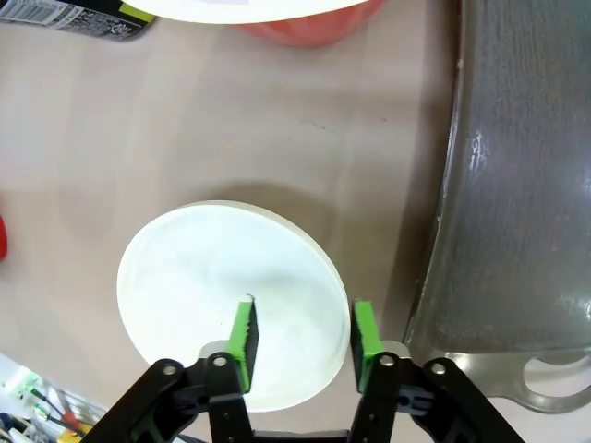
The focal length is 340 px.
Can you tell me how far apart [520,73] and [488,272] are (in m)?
0.11

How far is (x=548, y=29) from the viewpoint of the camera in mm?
120

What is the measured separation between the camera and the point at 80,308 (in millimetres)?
216

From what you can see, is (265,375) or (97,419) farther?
(97,419)

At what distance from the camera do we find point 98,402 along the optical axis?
0.26 meters

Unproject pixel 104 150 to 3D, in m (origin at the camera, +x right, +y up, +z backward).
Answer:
(-0.116, 0.047, -0.173)

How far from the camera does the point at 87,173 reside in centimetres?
17.9

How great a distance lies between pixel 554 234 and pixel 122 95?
0.855 feet

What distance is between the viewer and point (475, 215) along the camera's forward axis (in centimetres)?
15.9

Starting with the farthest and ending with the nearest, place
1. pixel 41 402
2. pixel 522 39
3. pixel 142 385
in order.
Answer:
pixel 41 402 → pixel 522 39 → pixel 142 385

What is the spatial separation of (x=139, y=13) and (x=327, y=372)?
0.20 metres

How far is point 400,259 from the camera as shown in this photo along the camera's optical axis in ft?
0.57

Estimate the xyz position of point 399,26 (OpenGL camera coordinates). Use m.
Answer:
(0.048, 0.098, -0.136)

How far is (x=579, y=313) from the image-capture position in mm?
169

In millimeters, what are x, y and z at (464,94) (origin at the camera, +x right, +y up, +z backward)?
(78, 64, -137)

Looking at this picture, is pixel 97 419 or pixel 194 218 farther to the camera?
pixel 97 419

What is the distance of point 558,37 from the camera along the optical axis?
0.393ft

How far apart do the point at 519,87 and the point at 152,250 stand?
0.640ft

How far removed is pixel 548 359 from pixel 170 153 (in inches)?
11.18

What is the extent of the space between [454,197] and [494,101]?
0.05 metres

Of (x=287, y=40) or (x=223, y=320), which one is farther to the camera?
(x=223, y=320)

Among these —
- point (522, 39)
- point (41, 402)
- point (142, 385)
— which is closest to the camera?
point (142, 385)

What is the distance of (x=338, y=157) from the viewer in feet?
0.53
